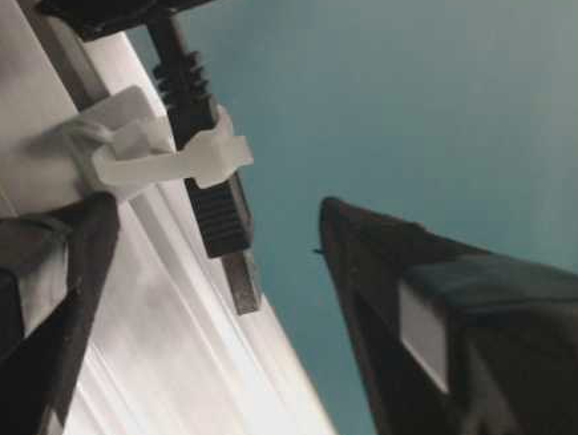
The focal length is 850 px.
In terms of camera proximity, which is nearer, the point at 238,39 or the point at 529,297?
the point at 529,297

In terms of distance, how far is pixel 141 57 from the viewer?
0.205 m

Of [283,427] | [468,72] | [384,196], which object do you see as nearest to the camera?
[283,427]

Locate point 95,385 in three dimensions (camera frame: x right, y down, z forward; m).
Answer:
(-0.038, 0.033, 0.168)

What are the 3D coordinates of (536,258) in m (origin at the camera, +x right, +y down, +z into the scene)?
(0.086, 0.014, 0.302)

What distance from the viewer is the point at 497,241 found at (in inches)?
11.40

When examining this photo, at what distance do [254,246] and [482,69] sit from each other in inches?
4.44

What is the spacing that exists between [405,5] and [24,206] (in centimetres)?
15.1

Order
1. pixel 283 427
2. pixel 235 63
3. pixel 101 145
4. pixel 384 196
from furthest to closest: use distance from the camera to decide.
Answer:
pixel 384 196 > pixel 235 63 > pixel 283 427 > pixel 101 145

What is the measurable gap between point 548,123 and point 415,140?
0.229 feet

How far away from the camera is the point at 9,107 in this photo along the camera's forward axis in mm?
157

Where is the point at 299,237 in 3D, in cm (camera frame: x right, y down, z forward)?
(0.3, 0.5, 23.5)

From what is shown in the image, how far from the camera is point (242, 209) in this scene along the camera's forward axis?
150 mm

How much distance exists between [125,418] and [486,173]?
0.162 m

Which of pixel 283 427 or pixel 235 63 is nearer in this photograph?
pixel 283 427

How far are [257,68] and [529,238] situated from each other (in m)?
0.126

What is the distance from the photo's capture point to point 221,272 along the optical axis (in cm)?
18.5

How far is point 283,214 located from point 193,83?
0.093 m

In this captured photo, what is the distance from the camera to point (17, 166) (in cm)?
15.8

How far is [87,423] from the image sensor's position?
167 millimetres

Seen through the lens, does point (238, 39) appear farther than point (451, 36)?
No

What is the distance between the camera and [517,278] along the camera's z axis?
10.2 cm

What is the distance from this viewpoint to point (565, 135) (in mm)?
316
